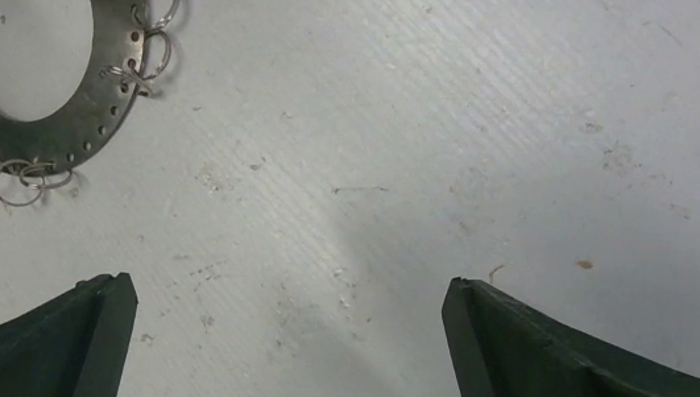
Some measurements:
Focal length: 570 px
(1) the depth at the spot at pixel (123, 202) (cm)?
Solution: 25.4 centimetres
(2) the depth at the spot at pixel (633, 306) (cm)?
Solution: 19.7 centimetres
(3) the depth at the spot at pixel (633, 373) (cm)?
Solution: 8.5 centimetres
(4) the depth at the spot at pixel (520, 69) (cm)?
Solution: 20.4 centimetres
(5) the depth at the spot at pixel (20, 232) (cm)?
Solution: 27.2 centimetres
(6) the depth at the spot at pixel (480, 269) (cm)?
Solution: 21.1 centimetres
